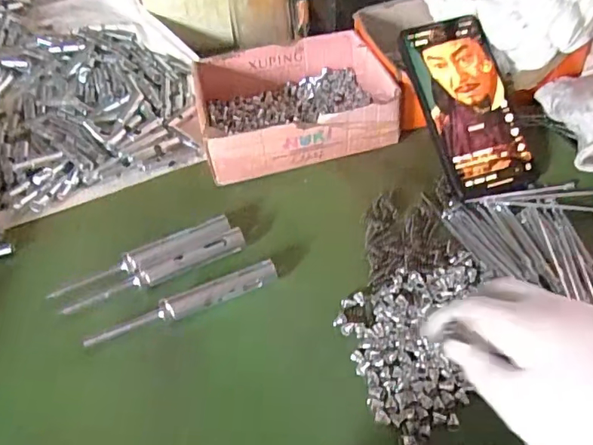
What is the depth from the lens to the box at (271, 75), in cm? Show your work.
Edge pixels: (200, 131), (397, 84)
Real size across the line of sight ~ 19.4 cm
Size in the image = sqrt((397 - 200)**2 + (131 - 84)**2) = 203 px
Focal length ~ 500 px
Depth = focal length * real size / size in the image = 500 * 19.4 / 203 = 47.8 cm
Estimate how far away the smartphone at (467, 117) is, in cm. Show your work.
Edge pixels: (435, 22), (500, 192)
Real size across the line of sight ~ 15.7 cm
Size in the image = sqrt((500 - 435)**2 + (192 - 22)**2) = 182 px
Depth = focal length * real size / size in the image = 500 * 15.7 / 182 = 43.1 cm
